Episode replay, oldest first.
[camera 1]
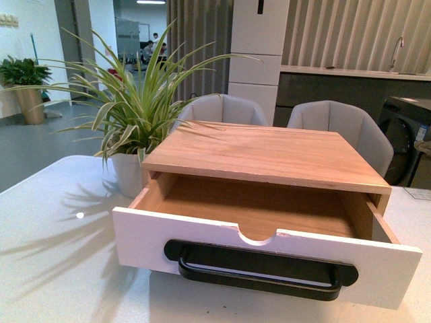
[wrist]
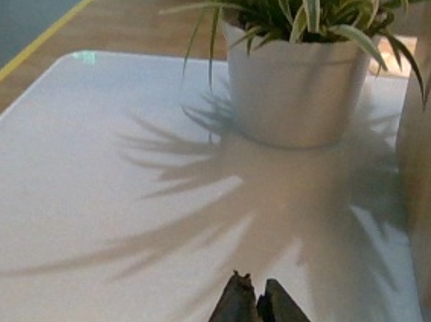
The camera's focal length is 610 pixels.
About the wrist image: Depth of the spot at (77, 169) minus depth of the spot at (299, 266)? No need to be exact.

~12 centimetres

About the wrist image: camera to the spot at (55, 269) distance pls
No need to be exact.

~51 centimetres

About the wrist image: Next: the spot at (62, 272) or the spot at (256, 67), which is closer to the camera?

the spot at (62, 272)

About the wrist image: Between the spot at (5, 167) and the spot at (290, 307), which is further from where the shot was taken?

the spot at (5, 167)

